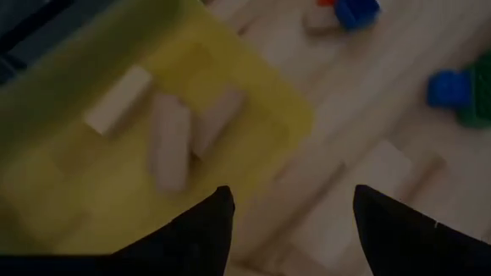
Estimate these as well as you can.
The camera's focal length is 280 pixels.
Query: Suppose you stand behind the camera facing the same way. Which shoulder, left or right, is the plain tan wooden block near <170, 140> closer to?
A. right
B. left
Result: B
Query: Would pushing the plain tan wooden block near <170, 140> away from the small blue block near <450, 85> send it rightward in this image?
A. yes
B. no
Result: B
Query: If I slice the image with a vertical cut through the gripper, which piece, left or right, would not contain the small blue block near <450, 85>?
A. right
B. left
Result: B
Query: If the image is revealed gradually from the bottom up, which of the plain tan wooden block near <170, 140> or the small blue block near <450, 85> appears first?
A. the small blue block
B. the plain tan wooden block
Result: B
